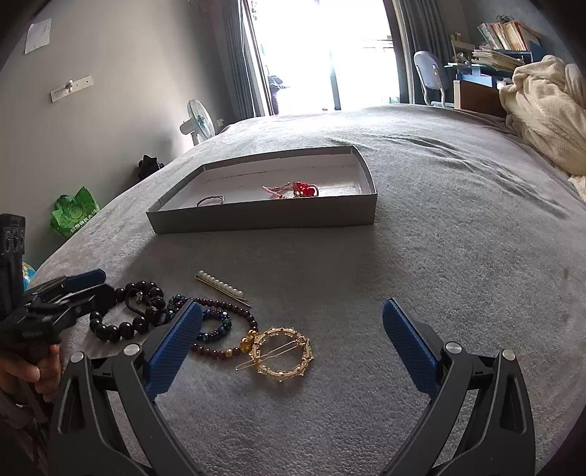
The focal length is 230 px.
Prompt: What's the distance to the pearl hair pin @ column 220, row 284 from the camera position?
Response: It's about 18.6 cm away.

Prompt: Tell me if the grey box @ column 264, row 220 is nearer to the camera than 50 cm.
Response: Yes.

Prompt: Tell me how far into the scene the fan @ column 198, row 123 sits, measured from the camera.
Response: Around 157.0 cm.

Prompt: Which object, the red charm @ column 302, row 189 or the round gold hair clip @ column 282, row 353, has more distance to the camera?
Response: The more distant is the red charm.

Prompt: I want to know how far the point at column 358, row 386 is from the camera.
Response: It's about 10.6 cm away.

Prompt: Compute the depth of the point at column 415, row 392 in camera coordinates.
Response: It's about 9.3 cm away.

